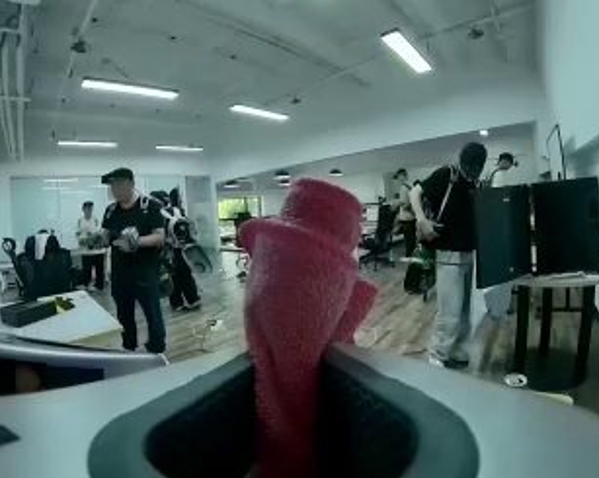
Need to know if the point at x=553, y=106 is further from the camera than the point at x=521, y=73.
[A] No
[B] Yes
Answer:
[A] No
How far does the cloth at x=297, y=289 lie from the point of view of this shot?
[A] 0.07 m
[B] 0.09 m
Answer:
[B] 0.09 m
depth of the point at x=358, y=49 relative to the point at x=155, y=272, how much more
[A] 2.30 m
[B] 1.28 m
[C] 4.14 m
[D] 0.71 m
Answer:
[B] 1.28 m
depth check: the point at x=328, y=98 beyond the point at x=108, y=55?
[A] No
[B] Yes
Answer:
[B] Yes
